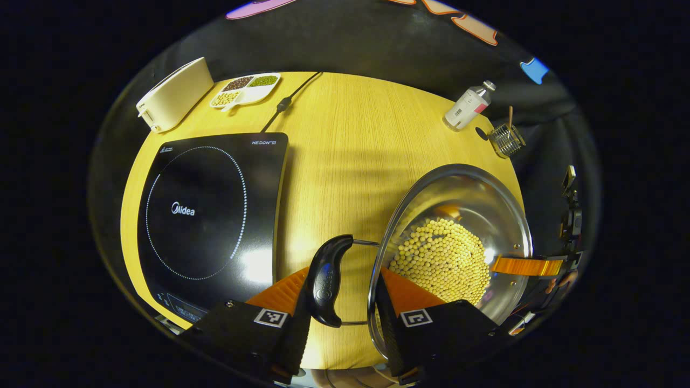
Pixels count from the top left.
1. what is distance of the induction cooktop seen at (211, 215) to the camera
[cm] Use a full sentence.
The induction cooktop seen at (211, 215) lies at roughly 16.4 cm from the camera.
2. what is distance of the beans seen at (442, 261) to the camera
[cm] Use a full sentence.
The beans seen at (442, 261) lies at roughly 19.2 cm from the camera.
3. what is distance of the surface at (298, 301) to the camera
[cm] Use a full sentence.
The surface at (298, 301) lies at roughly 8.9 cm from the camera.
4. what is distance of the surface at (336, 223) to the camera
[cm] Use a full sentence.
The surface at (336, 223) lies at roughly 22.9 cm from the camera.
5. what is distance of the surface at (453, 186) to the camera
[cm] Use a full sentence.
The surface at (453, 186) lies at roughly 17.8 cm from the camera.
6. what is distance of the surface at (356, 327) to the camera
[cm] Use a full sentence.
The surface at (356, 327) lies at roughly 17.5 cm from the camera.
